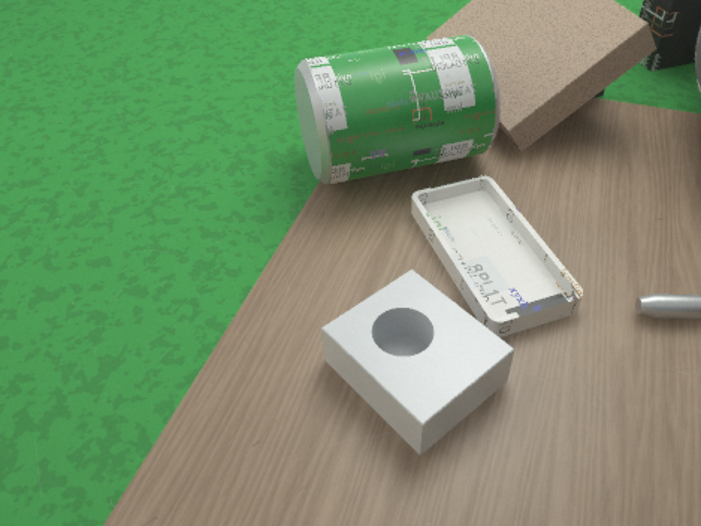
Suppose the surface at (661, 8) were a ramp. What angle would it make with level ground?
89°

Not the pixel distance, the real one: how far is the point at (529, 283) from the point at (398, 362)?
0.098 meters

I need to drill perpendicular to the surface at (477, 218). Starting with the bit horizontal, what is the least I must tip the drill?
90°

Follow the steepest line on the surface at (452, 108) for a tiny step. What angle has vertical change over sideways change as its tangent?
65°

